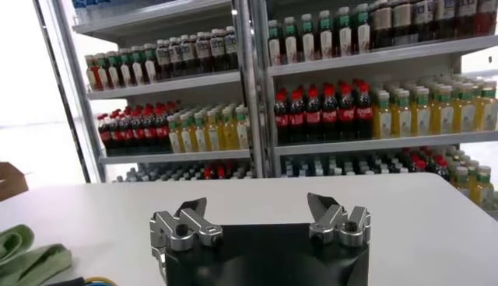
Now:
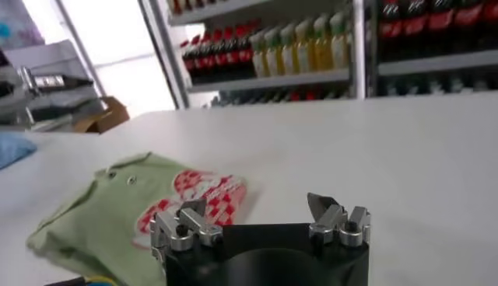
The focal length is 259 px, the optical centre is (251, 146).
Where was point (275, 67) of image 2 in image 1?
[189, 143]
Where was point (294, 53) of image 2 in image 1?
[206, 133]
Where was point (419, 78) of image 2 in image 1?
[307, 158]
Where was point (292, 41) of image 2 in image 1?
[205, 123]
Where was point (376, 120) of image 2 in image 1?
[250, 197]
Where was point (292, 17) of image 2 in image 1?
[207, 102]
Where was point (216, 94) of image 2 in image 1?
[133, 165]
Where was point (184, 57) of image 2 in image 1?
[100, 128]
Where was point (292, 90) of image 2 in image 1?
[207, 164]
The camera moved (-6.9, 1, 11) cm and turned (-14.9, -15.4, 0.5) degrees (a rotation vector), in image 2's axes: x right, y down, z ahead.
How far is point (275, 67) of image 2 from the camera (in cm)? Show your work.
Same point in image 1: (189, 143)
Lens distortion: small
With the camera's turn undone = (189, 143) rotated by (14.9, 15.4, -0.5) degrees = (259, 75)
Shift in x = 259 - 275 = -16 px
Pixels from centre = 259 - 251 = 8 px
Depth = (focal length * move right - pixels from centre * move ahead) / shift = (259 * (-6.9) - 8 * 11) / (-16) = (-1787.1 - 88) / (-16) = -1875.1 / (-16) = 117.2 cm
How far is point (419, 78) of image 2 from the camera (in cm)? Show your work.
Same point in image 1: (307, 158)
Lens distortion: small
With the camera's turn undone = (307, 158) rotated by (14.9, 15.4, -0.5) degrees = (389, 86)
Shift in x = 389 - 419 = -30 px
Pixels from centre = 389 - 251 = 138 px
Depth = (focal length * move right - pixels from centre * move ahead) / shift = (259 * (-6.9) - 138 * 11) / (-30) = (-1787.1 - 1518) / (-30) = -3305.1 / (-30) = 110.2 cm
